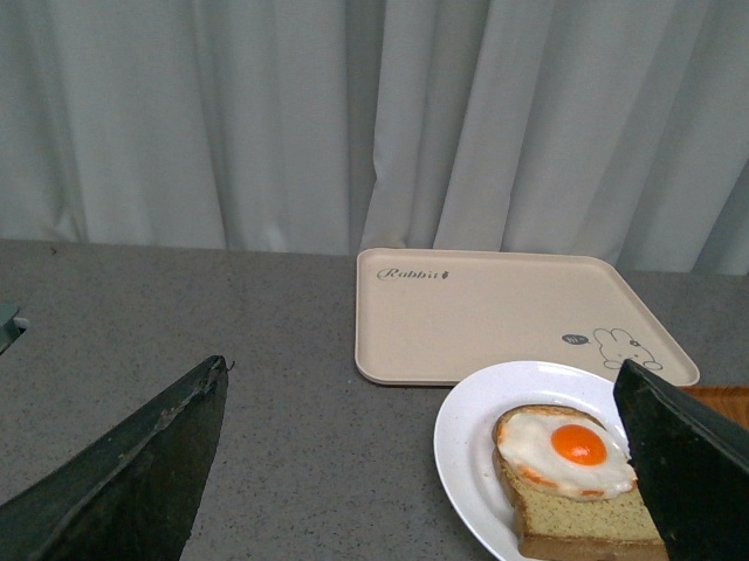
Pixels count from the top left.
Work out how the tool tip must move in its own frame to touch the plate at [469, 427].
2.9 inches to the right, 9.7 inches down, 8.5 inches forward
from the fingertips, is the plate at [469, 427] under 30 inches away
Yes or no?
yes
